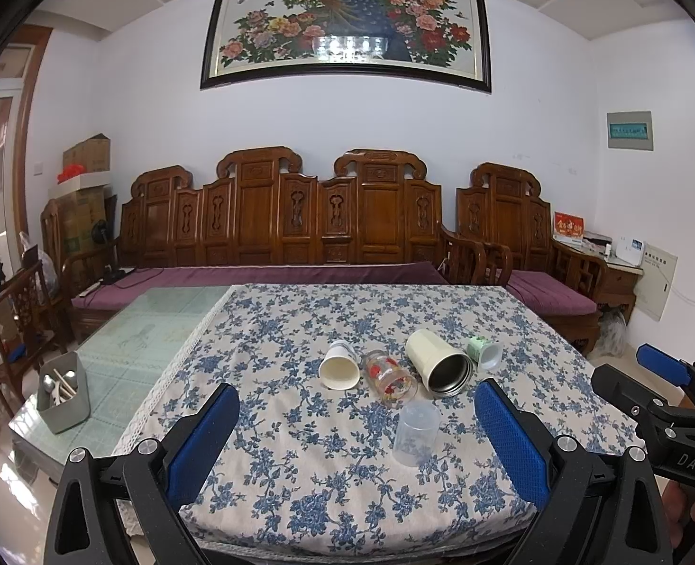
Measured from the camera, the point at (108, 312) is 1.036 meters away.
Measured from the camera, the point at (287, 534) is 0.235 meters away.
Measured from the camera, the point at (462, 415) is 0.424 meters away.
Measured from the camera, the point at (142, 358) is 0.544 meters away.
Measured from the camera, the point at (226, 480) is 0.298 meters away.
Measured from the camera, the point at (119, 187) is 1.552 meters away.
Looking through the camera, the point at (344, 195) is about 1.579 meters away.
